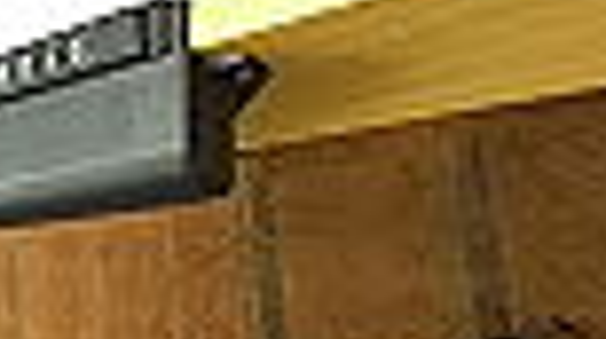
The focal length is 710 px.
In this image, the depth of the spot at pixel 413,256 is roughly 1005 mm.
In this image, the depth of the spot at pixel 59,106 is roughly 291 mm.
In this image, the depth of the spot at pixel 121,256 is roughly 1250 mm.
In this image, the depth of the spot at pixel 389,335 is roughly 999 mm.
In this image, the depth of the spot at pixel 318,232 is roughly 1077 mm.
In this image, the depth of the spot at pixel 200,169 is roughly 272 mm.
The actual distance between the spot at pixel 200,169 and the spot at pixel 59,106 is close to 71 mm.
